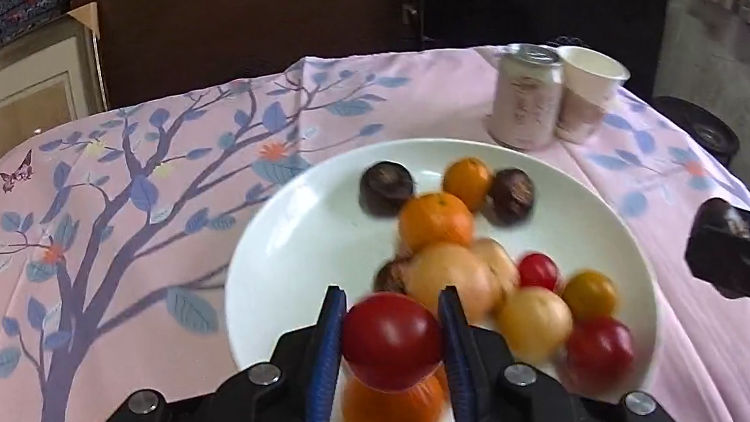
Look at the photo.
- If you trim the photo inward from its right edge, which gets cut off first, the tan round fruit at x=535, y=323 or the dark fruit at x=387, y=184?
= the tan round fruit
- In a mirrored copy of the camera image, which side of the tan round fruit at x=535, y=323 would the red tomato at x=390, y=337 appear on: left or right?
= right
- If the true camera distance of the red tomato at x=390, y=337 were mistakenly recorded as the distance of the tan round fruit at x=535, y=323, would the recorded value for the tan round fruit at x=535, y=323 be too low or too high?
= too low
